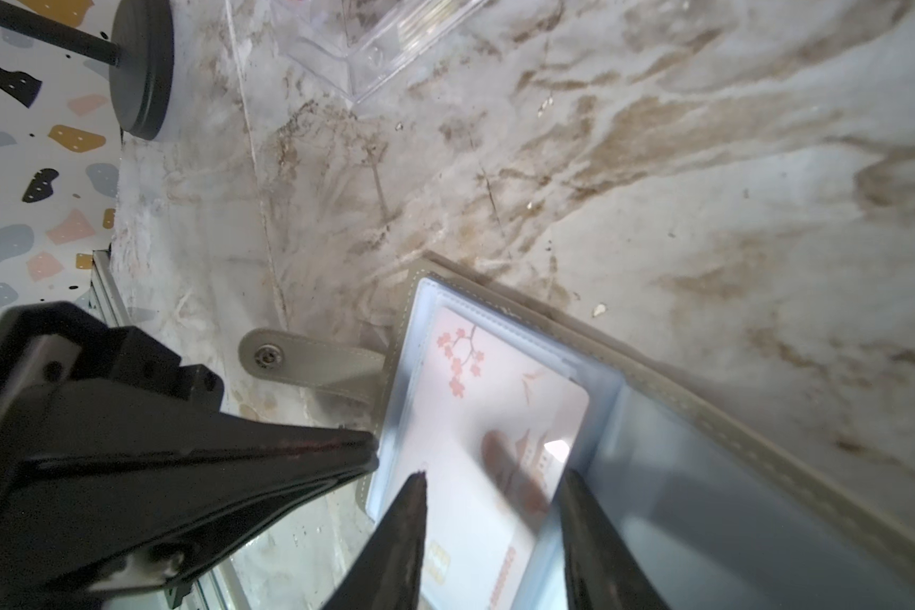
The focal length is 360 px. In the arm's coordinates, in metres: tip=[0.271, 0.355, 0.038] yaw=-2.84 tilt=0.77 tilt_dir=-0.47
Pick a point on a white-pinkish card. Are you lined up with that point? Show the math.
White-pinkish card: pixel (496, 414)
Spot straight below the gripper: (512, 480)
Error right in the image: about -0.005 m
Error up in the image: about 0.017 m
Image right, in the arm's axes = (cos(yaw), sin(yaw)) = (cos(-2.84), sin(-2.84)) = (-0.955, -0.297)
Image up, in the arm's axes = (-sin(yaw), cos(yaw)) = (0.297, -0.955)
Move = error right * image right + error up * image up = -0.005 * (-0.955, -0.297) + 0.017 * (0.297, -0.955) = (0.010, -0.015) m
Target = tip + move = (0.271, 0.355) + (0.010, -0.015) = (0.281, 0.340) m
Distance to move = sqrt(0.010^2 + (-0.015)^2) = 0.018 m
Lined up (within 0.02 m)? 0.018 < 0.02, so yes
